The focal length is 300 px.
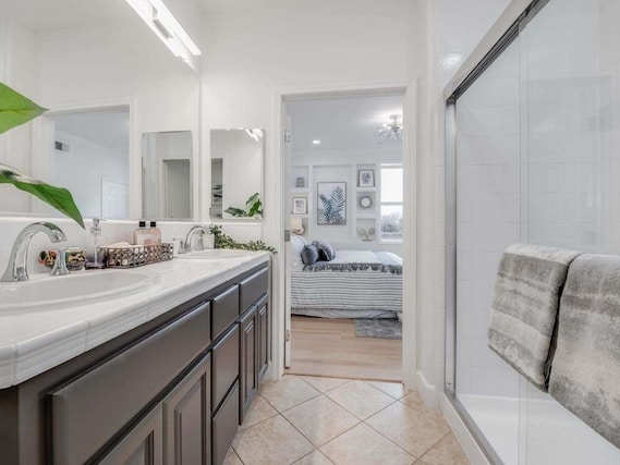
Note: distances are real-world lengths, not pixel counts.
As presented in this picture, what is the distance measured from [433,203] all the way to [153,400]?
5.39ft

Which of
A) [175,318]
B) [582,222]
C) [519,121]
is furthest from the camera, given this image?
[519,121]

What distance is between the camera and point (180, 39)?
1.87 m

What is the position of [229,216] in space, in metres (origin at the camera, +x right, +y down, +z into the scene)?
(-0.57, -0.11, 2.09)

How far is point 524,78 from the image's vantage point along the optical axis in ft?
4.48

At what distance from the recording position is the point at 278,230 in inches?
80.9

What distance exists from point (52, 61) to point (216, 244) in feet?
4.12

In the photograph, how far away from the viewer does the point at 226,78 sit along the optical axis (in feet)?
6.91

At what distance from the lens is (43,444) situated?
418 millimetres

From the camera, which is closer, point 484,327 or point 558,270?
point 558,270

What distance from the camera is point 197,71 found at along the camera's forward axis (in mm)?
2085

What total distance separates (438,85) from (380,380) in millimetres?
1875

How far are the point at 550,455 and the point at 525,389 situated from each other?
218 mm

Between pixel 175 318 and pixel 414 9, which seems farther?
pixel 414 9

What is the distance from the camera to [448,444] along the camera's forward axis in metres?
1.50

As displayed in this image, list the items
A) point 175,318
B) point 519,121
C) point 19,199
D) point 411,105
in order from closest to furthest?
point 175,318
point 19,199
point 519,121
point 411,105

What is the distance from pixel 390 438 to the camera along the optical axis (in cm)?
153

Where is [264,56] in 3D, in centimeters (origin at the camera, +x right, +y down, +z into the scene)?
(-32, -122, 208)

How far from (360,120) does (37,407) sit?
434 cm

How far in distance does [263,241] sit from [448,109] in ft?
4.50

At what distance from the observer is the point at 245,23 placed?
82.4 inches

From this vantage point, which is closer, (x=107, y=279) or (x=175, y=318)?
(x=175, y=318)

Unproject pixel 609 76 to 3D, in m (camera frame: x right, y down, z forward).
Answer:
(1.14, -0.59, 1.22)
